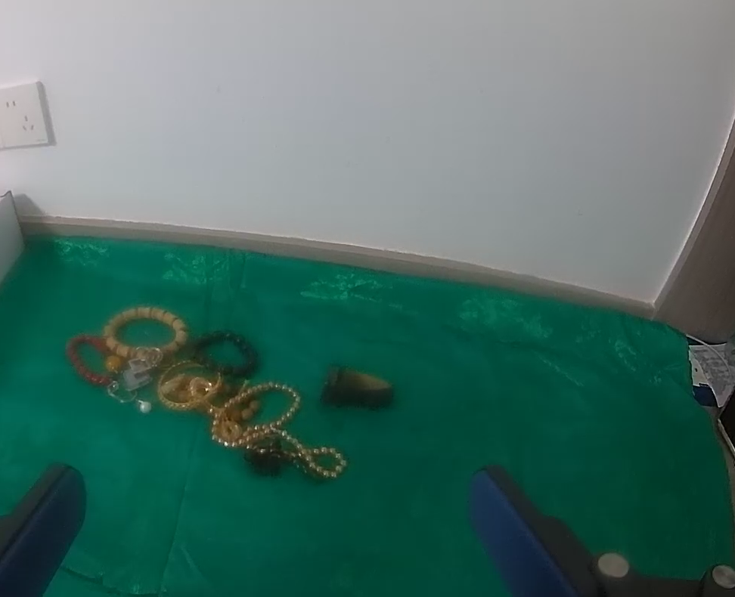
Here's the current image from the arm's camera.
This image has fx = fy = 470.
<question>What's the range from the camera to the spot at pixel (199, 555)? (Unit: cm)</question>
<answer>30.7 cm</answer>
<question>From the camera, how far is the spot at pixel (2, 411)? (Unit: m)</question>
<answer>0.355 m</answer>
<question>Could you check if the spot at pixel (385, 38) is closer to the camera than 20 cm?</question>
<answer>no</answer>
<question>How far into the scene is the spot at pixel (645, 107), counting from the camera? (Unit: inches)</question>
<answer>18.2 in</answer>
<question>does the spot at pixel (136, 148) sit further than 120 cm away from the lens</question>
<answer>no</answer>
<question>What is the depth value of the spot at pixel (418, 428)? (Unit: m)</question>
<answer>0.443 m</answer>
